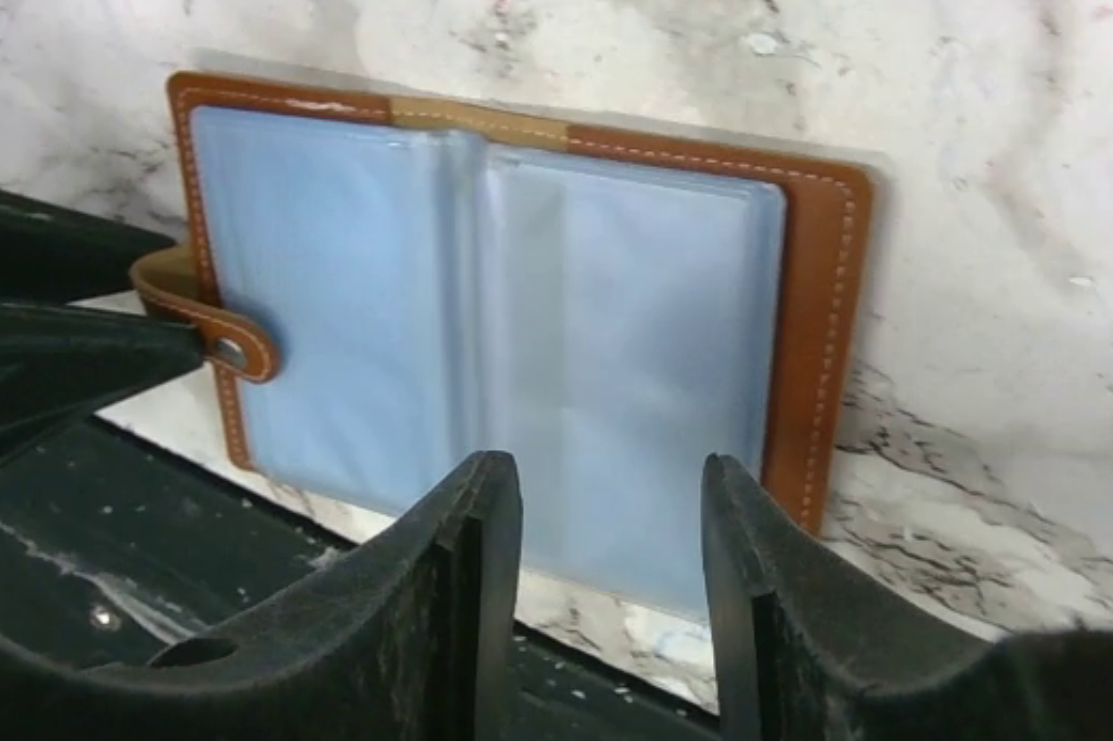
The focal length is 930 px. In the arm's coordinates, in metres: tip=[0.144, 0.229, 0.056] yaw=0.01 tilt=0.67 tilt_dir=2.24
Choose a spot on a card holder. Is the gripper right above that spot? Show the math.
Card holder: at (466, 278)
Going straight down, the gripper lands at: (699, 391)
Offset right in the image ≈ -0.052 m
Offset up in the image ≈ 0.019 m
Image right, in the arm's axes = (cos(yaw), sin(yaw)) = (cos(0.01), sin(0.01)) = (1.000, 0.010)
Image up, in the arm's axes = (-sin(yaw), cos(yaw)) = (-0.010, 1.000)
Move = offset right * image right + offset up * image up = -0.052 * (1.000, 0.010) + 0.019 * (-0.010, 1.000) = (-0.052, 0.018) m
New position = tip + move = (0.144, 0.229) + (-0.052, 0.018) = (0.092, 0.247) m
Distance to move = sqrt((-0.052)^2 + 0.018^2) = 0.055 m
Lined up (within 0.02 m)? 0.055 >= 0.02, so no
